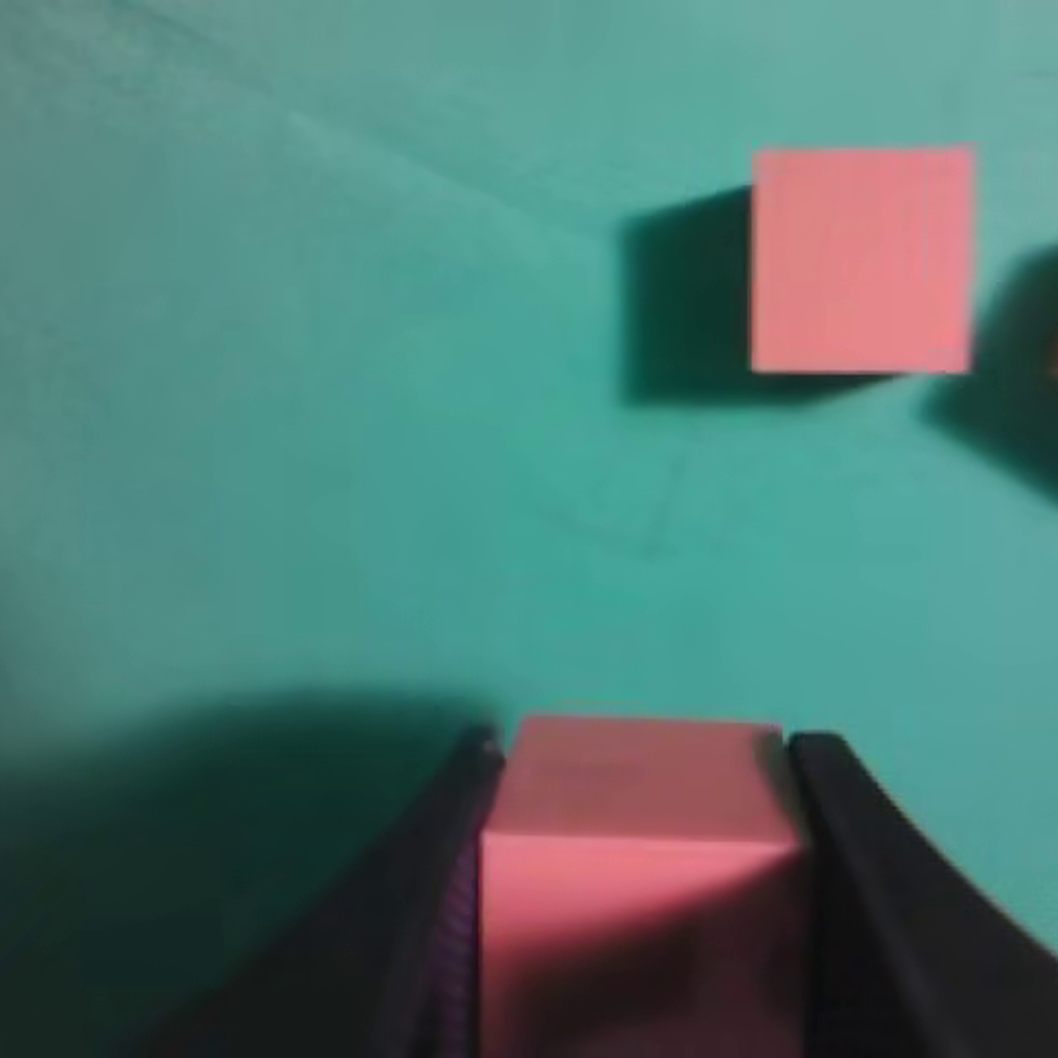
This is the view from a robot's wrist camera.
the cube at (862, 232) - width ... 3 cm
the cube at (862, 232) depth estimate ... 16 cm
